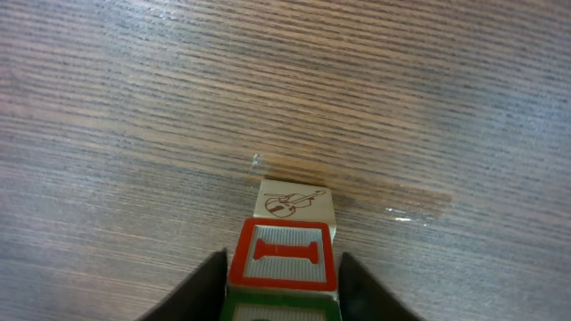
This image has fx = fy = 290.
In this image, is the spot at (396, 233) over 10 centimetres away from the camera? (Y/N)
Y
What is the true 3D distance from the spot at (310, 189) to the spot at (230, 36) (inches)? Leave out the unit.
2.7
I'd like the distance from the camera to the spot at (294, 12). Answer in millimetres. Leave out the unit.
102
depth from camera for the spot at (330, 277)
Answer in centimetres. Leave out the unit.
7.9
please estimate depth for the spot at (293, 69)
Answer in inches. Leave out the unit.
4.3
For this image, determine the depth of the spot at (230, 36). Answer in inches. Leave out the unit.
4.2
